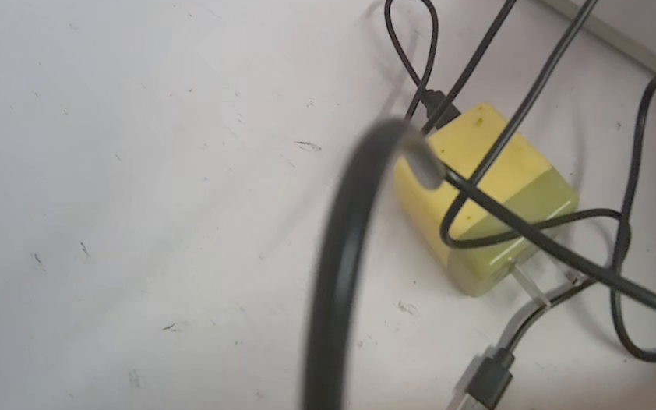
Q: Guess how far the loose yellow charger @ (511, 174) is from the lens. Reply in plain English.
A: Its depth is about 16.2 cm.
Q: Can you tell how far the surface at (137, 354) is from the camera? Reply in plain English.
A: It's 17.4 cm away.
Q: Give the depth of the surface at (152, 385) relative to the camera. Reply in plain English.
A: The surface at (152, 385) sits about 17.0 cm away.
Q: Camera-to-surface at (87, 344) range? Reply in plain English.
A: 17.8 cm from the camera.
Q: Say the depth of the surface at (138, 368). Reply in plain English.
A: That's 17.3 cm.
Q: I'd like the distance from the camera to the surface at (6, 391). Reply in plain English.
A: The depth is 17.6 cm.
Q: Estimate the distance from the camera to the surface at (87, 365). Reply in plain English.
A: Estimated at 17.6 cm.
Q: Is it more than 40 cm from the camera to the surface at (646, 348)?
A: no
